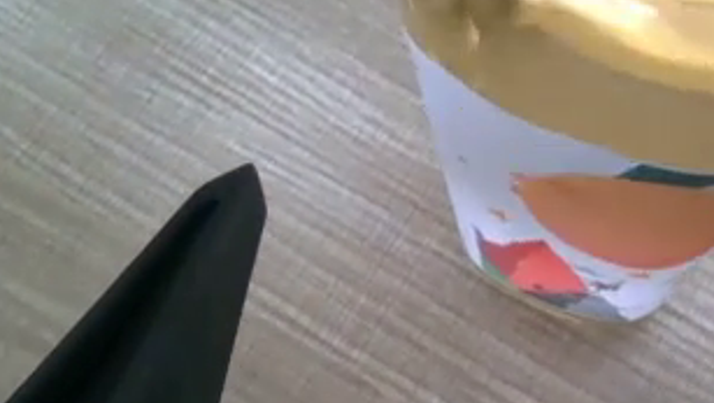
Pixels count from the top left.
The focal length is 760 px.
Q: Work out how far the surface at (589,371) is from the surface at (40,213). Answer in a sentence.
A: A straight line from the surface at (589,371) to the surface at (40,213) would be 17.2cm long.
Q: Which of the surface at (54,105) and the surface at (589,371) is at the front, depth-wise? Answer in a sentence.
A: Comparing how far the surface at (54,105) and the surface at (589,371) are from the camera, the nearer is the surface at (589,371).
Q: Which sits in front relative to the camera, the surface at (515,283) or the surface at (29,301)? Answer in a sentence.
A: Comparing the surface at (515,283) and the surface at (29,301), the smaller distance from the camera belongs to the surface at (515,283).
